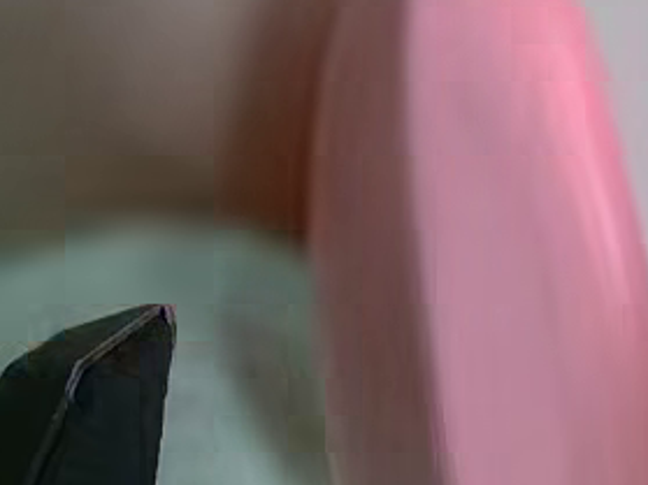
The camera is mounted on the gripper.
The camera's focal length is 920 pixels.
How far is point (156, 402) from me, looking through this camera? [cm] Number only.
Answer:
9.7
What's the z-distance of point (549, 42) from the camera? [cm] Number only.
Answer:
23.4
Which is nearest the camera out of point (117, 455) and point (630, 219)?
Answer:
point (117, 455)
